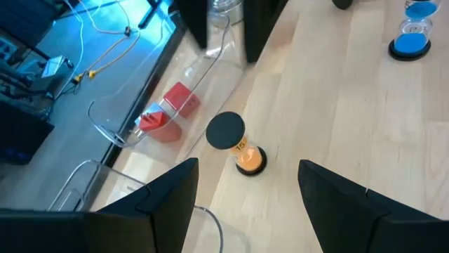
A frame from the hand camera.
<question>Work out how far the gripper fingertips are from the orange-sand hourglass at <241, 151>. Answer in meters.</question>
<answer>Around 0.158 m</answer>
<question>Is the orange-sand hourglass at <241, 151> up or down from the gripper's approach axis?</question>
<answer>Down</answer>
